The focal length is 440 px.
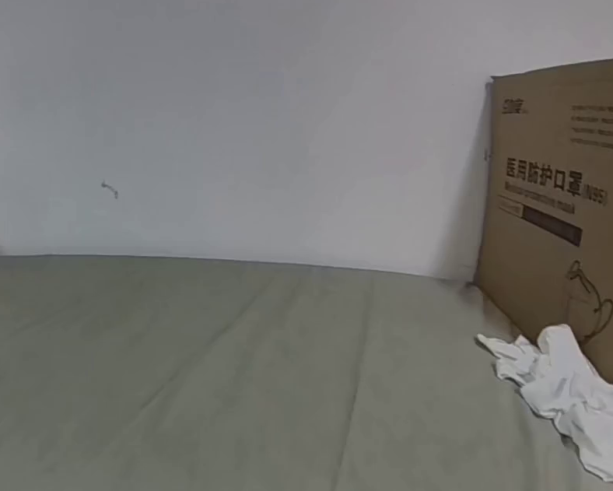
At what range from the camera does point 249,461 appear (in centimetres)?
37.8

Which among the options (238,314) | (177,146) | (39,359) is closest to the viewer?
(39,359)

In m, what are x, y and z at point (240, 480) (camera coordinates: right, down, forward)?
(-0.048, 0.205, 0.351)

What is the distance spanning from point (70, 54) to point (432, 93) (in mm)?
858

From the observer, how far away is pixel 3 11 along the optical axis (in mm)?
889

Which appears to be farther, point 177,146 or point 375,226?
point 375,226

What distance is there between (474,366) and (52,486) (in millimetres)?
590

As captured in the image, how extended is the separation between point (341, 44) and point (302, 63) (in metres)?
0.10

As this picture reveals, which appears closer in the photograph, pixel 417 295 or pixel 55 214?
pixel 417 295

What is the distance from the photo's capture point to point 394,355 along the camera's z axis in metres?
0.65

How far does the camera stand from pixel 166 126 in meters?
1.00

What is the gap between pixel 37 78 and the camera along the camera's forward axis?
3.097 feet

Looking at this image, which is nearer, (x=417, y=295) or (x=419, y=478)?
(x=419, y=478)

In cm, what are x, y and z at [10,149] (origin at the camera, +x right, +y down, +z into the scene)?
(-74.2, -29.3, 97.6)

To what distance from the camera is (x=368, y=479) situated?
0.38 metres

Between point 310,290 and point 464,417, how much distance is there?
0.43 m

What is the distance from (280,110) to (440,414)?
745 mm

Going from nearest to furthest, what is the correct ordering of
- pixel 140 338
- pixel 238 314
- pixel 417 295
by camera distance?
pixel 140 338 < pixel 238 314 < pixel 417 295

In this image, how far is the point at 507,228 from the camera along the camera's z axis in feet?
3.17

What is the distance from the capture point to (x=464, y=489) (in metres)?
0.38

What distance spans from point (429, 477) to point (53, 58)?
1.15 meters

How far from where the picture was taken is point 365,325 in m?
0.74

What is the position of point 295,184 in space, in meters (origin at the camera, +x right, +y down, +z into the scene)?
(-0.022, -0.143, 1.058)
